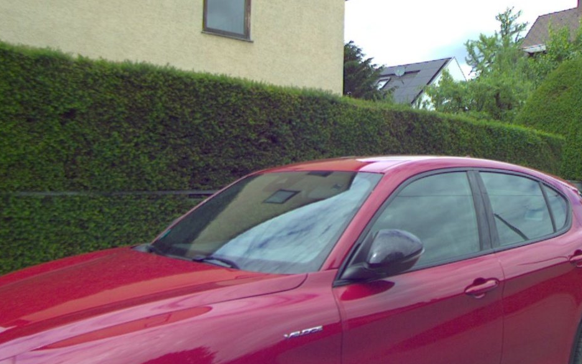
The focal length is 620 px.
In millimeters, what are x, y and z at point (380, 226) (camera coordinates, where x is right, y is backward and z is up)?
(571, -3897, -269)

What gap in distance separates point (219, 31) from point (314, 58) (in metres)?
2.62

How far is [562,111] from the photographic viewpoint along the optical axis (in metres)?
12.3

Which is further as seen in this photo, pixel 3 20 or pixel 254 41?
pixel 254 41

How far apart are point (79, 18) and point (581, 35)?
12.2m

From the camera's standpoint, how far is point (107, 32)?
39.8 ft

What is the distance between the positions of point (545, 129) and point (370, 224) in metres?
9.92

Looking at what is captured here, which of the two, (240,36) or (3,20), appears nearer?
(3,20)

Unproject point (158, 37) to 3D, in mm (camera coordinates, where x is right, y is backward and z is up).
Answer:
(-2685, -12703, 2857)

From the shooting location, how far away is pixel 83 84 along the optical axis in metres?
5.57

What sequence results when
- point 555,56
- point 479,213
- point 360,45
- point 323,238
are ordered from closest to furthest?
point 479,213, point 323,238, point 555,56, point 360,45

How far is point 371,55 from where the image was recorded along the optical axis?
3333cm

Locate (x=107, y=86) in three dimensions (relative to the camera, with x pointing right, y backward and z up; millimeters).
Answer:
(-1664, -5693, 834)

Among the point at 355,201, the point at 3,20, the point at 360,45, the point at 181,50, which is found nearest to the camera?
the point at 355,201

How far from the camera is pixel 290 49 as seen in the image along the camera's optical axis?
14508mm

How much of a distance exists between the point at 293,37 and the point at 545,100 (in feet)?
19.2

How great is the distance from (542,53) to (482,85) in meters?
3.43

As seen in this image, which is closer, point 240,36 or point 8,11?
point 8,11

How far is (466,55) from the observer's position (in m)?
50.0

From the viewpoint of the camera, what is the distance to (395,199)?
2.83m

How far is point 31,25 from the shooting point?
1136 centimetres

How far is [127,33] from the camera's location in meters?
12.4

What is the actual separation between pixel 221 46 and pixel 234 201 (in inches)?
401
